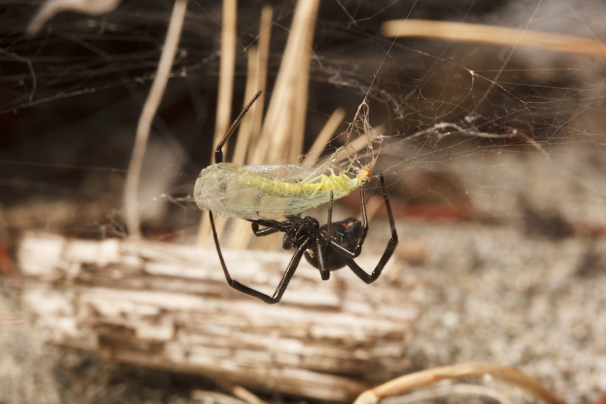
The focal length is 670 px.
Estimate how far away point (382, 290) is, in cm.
8.2
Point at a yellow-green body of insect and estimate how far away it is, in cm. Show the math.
Pixel: (271, 188)
Edges: (194, 193), (369, 177)
Size in pixels = sqrt((369 - 194)**2 + (193 - 177)**2) = 176 px
True size ~ 1.7 cm
Depth = focal length * true size / size in pixels = 670 * 1.7 / 176 = 6.5 cm
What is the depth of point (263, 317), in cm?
8.0
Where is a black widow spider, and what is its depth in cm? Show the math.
Pixel: (312, 238)
Edges: (208, 211), (386, 260)
Size in pixels = sqrt((386 - 208)**2 + (260 - 211)**2) = 185 px
True size ~ 2.0 cm
Depth = focal length * true size / size in pixels = 670 * 2.0 / 185 = 7.2 cm
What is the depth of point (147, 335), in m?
0.082
